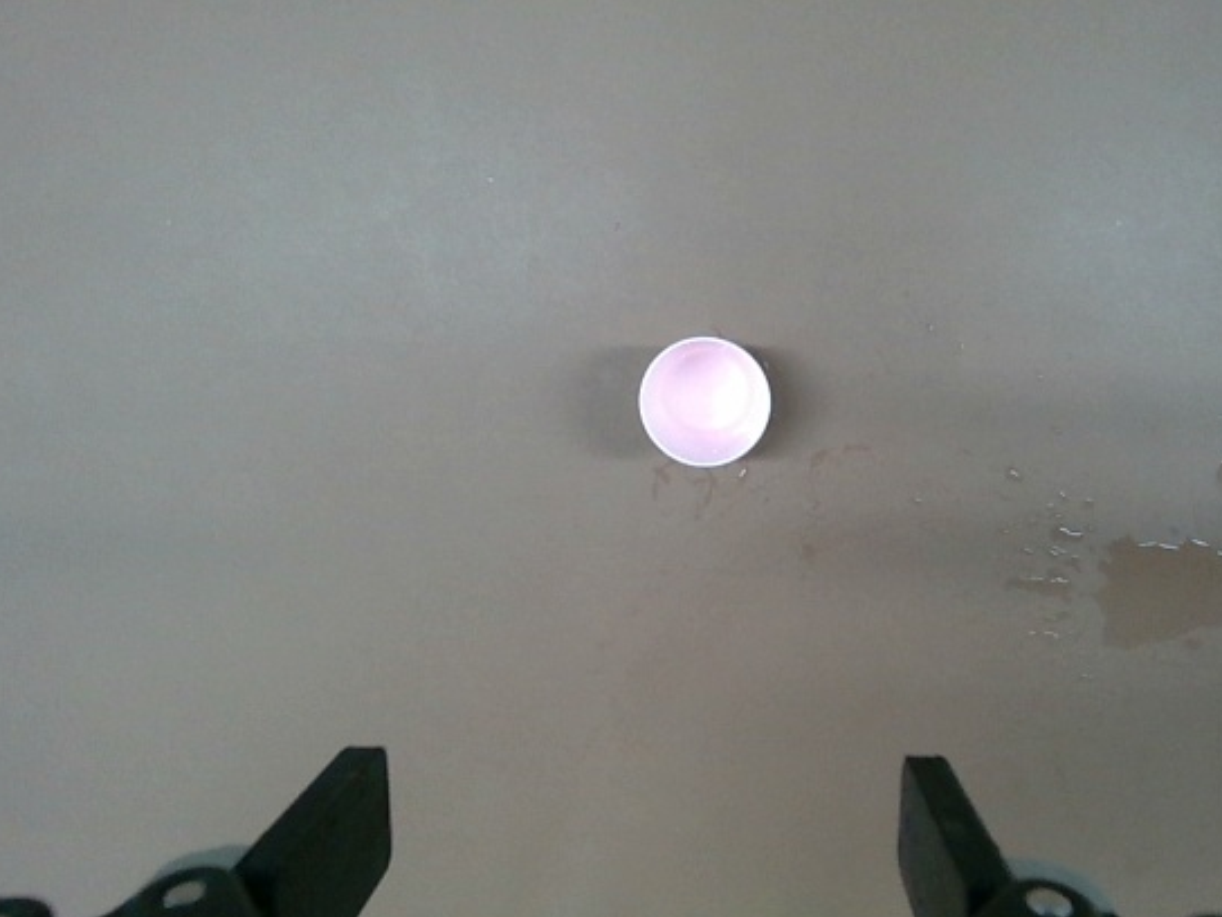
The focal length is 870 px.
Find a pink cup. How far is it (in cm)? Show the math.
Position in the image: (706, 403)
Opposite edges: (639, 402), (769, 402)
Size in the image = 769 − 639 = 130 px
True size ≈ 8.4 cm
Depth = focal length × true size / size in the image = 870 × 8.4 / 130 = 56.2 cm
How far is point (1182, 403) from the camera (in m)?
0.589
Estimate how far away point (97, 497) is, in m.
0.618
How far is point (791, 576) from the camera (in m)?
0.618
